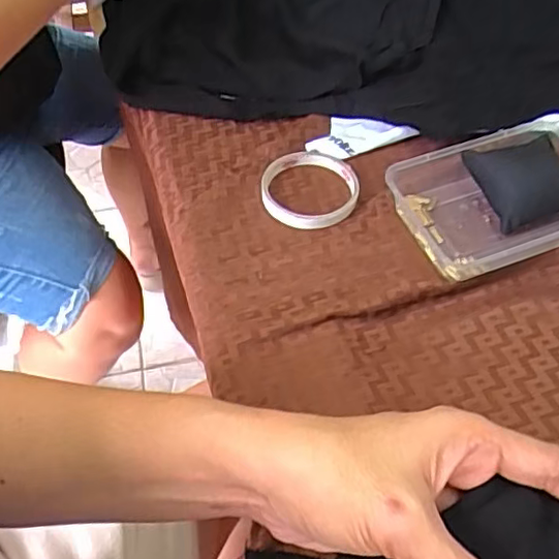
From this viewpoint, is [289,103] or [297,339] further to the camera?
[289,103]

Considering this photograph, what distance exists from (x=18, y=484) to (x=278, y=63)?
19.04 inches

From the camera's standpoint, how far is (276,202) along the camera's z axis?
533 mm

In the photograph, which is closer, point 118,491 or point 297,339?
point 118,491

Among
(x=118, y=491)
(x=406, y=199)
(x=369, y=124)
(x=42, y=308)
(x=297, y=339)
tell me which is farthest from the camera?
(x=42, y=308)

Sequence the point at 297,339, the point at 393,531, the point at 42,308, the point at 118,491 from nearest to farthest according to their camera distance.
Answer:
1. the point at 393,531
2. the point at 118,491
3. the point at 297,339
4. the point at 42,308

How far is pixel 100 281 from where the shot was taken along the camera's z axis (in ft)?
2.510

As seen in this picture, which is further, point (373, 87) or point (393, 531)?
point (373, 87)

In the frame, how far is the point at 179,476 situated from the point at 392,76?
46.5cm

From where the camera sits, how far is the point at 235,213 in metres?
0.535

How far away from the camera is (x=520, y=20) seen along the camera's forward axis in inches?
23.30

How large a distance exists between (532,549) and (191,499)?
0.140 m

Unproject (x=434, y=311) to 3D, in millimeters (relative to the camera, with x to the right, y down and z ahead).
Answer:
(124, 26, 500)

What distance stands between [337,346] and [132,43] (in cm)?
41.6

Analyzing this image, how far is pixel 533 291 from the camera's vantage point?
508 millimetres

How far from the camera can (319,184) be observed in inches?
22.09

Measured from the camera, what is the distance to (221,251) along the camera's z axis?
51.2 cm

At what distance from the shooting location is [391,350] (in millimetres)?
483

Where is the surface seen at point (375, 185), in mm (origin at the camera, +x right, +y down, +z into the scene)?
(86, -84, 555)

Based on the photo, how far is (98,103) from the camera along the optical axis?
3.055 ft

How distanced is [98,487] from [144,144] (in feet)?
1.336

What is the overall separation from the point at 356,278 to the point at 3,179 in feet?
1.538

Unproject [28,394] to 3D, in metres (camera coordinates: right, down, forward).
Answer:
(-0.122, 0.056, 0.307)
